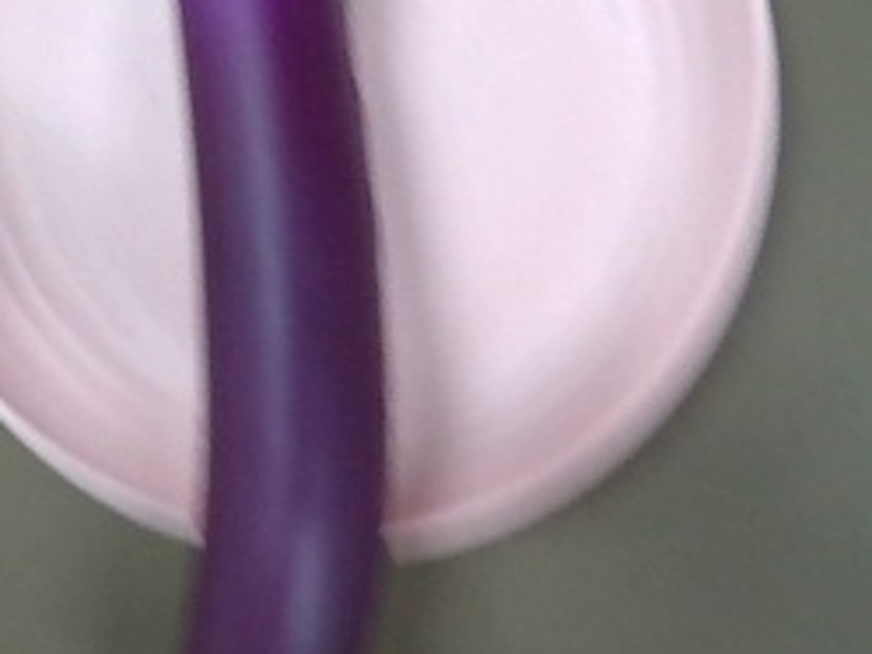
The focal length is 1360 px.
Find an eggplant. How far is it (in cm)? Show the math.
Location: (285, 589)
Endpoints: (200, 248), (375, 245)
Span in pixels = sqrt((375 - 200)^2 + (248 - 245)^2) = 175 px
Actual span ≈ 3.5 cm
Distance = focal length * actual span / span in pixels = 1360 * 3.5 / 175 = 27.2 cm
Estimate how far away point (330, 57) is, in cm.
26.4
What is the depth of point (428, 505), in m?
0.32
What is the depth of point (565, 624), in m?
0.35
